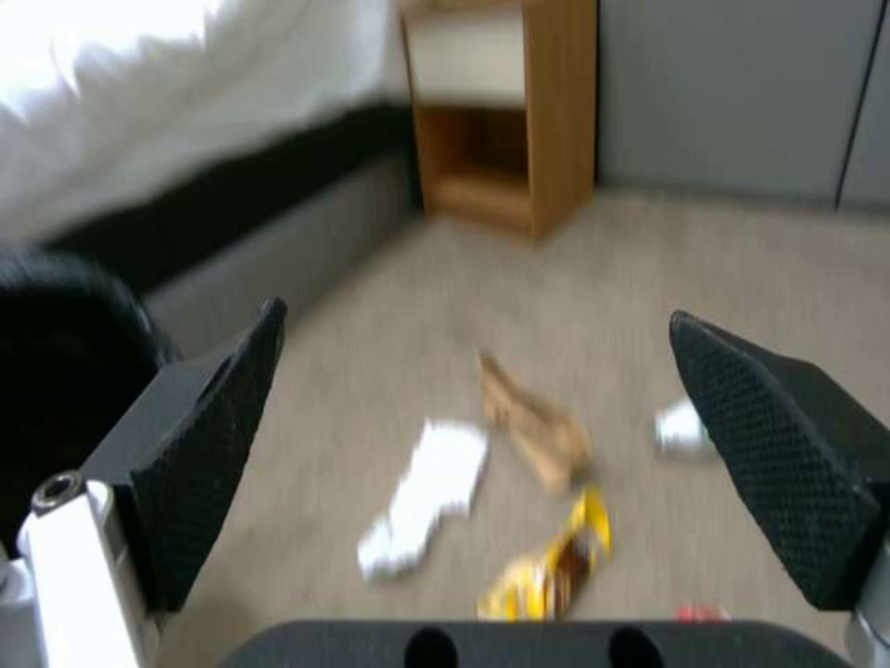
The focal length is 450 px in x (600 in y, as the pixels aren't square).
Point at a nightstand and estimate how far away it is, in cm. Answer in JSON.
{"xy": [502, 70], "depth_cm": 102.3}
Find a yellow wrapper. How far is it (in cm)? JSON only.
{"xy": [536, 590], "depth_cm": 49.9}
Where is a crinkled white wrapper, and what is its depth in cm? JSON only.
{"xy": [437, 485], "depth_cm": 64.4}
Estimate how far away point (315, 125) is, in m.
1.03
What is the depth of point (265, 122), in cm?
90.9
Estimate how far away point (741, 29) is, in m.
1.01
